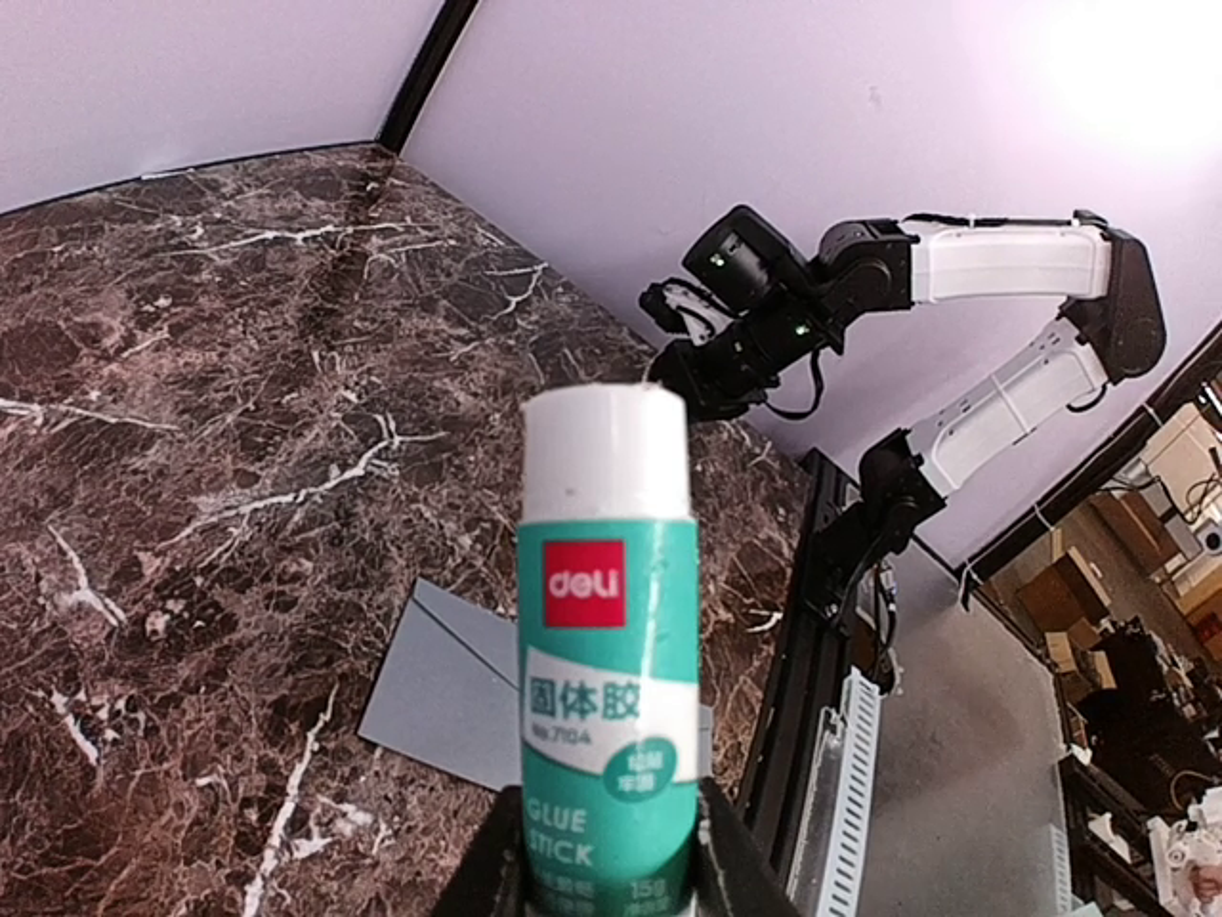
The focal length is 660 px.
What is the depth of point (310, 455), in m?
0.394
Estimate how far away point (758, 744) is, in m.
0.429
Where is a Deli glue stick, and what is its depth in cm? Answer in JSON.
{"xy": [602, 629], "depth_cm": 7.3}
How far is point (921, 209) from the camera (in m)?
0.644
